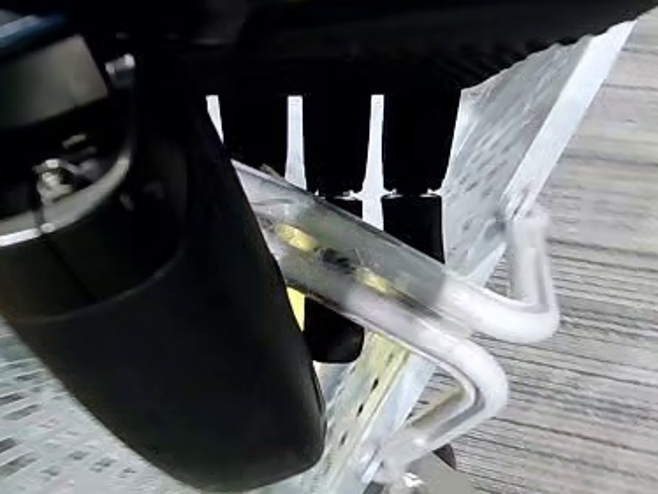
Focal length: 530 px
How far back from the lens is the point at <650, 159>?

I'd estimate 612 mm.

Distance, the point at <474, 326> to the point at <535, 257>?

About 49 mm apart.

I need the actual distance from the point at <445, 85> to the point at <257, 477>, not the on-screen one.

Around 74 mm, point to point.

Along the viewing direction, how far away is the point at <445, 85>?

Roughly 79 mm from the viewpoint.

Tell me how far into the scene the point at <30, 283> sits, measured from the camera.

It's about 59 mm away.

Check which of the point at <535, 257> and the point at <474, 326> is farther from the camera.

That's the point at <535, 257>.

